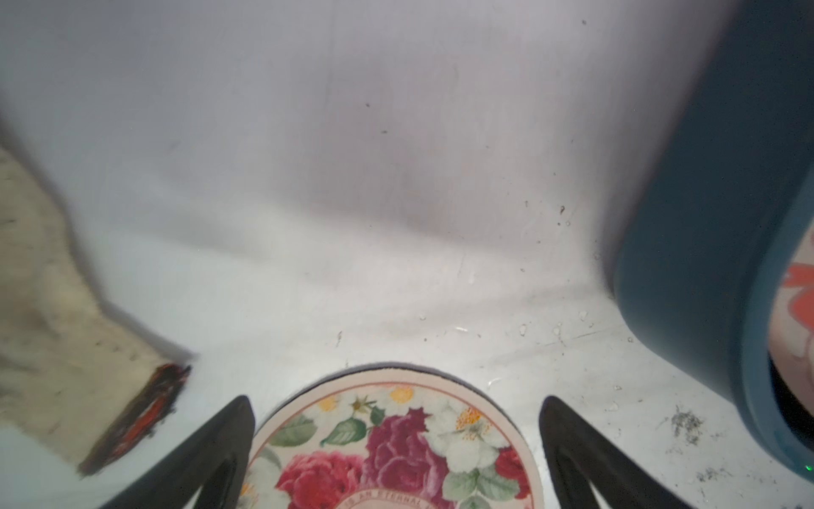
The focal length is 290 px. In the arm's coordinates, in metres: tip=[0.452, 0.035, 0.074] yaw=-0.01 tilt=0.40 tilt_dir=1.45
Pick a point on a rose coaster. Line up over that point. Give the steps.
Rose coaster: at (395, 449)
Spot straight below the gripper: (397, 347)
Gap right in the picture ≈ 0.000 m
Gap up in the picture ≈ -0.054 m
Picture right, in the arm's axes = (cos(yaw), sin(yaw)) = (cos(-0.01), sin(-0.01)) = (1.000, -0.010)
Picture up, in the arm's axes = (-sin(yaw), cos(yaw)) = (0.010, 1.000)
Move = gap right × picture right + gap up × picture up = 0.000 × (1.000, -0.010) + (-0.054) × (0.010, 1.000) = (-0.001, -0.054) m
Goal = tip + move = (0.452, 0.035) + (-0.001, -0.054) = (0.451, -0.019) m
Distance to move = √((-0.001)² + (-0.054)²) = 0.054 m
Lined up before moving (within 0.02 m)? 0.054 ≥ 0.02, so no
